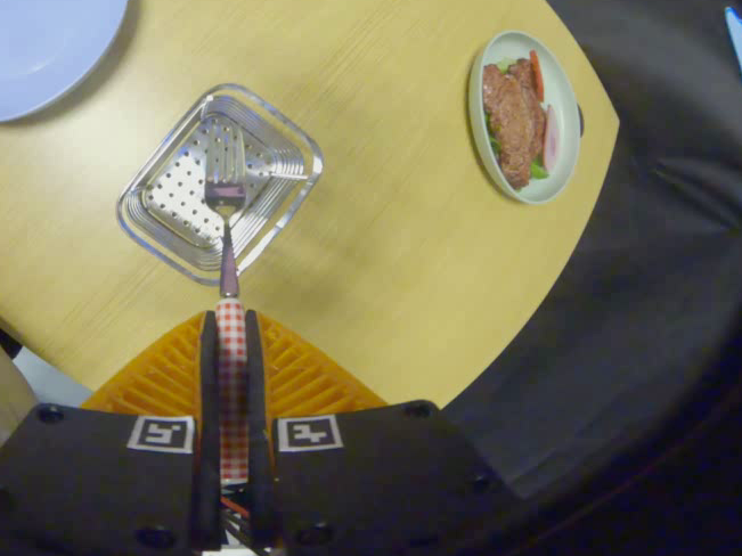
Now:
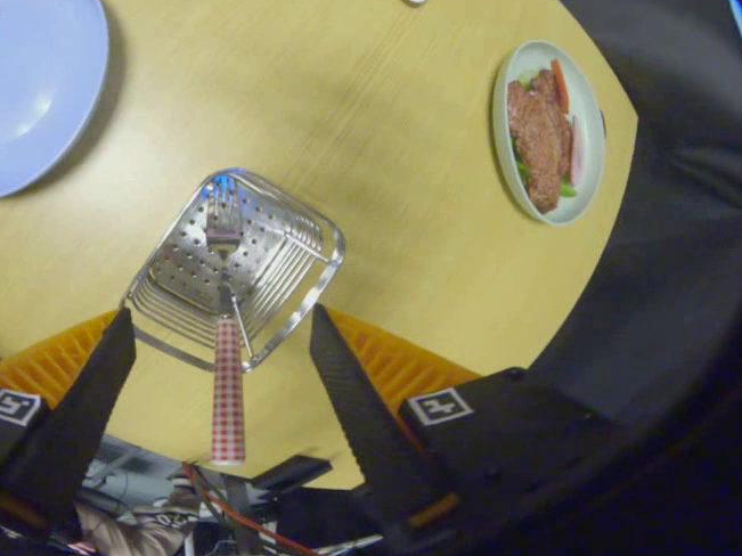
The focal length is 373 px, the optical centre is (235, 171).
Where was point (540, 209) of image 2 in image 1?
[512, 184]
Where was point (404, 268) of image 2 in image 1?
[377, 223]
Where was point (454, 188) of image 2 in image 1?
[428, 153]
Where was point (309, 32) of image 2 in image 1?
[304, 4]
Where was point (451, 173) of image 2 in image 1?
[426, 139]
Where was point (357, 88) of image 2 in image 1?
[343, 54]
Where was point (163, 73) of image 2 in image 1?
[171, 27]
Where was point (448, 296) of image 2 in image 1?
[419, 258]
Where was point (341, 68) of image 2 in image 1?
[330, 37]
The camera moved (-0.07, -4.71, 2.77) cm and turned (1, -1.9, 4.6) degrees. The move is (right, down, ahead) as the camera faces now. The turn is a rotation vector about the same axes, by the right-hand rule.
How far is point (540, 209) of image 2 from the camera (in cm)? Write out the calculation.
Match in image 1: (512, 184)
Lens distortion: too large to triangulate
Depth: about 27.3 cm
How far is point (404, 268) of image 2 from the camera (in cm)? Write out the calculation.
Match in image 1: (377, 223)
Lens distortion: too large to triangulate
Depth: about 29.2 cm
